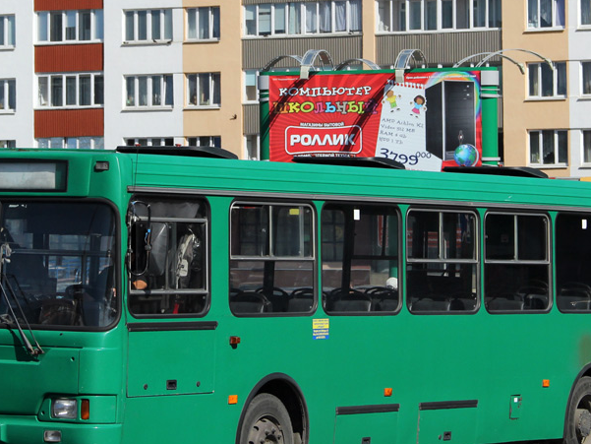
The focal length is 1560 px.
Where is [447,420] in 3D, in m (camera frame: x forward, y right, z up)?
(14.49, 1.41, -1.83)

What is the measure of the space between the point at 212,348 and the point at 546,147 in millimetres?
54973

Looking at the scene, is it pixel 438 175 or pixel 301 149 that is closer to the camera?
pixel 438 175

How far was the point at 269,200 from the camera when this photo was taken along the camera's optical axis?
1269 cm

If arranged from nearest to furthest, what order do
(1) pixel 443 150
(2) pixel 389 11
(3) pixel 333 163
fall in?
(3) pixel 333 163 → (1) pixel 443 150 → (2) pixel 389 11

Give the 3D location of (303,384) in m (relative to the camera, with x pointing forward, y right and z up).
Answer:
(12.88, 0.06, -1.33)

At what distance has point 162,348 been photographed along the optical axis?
1170 cm

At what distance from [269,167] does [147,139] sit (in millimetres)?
56639

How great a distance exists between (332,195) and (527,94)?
176ft

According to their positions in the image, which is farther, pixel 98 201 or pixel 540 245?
pixel 540 245

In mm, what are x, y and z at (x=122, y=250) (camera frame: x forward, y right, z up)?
(11429, -1265, -208)

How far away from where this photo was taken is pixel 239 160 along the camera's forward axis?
1262 centimetres

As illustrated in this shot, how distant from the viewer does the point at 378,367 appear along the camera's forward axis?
13.7m

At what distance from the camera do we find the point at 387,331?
45.3 ft

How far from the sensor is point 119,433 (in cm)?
1133

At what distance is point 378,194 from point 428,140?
29.8 meters

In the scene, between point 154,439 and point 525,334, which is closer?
point 154,439

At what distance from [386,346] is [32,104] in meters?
58.1

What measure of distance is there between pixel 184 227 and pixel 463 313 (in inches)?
146

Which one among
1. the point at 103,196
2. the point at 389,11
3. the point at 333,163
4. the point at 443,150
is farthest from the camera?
the point at 389,11

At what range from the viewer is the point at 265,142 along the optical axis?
42429 millimetres

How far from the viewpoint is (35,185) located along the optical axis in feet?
38.3

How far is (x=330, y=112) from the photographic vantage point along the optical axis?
43703 mm
